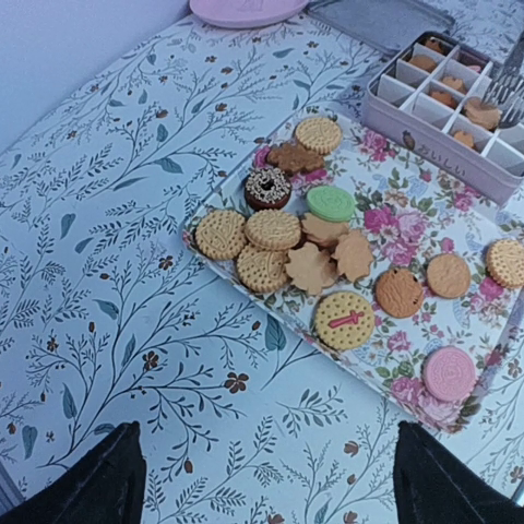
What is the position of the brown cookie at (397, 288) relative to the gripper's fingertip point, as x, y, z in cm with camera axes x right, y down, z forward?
(10.8, -2.5, 20.2)
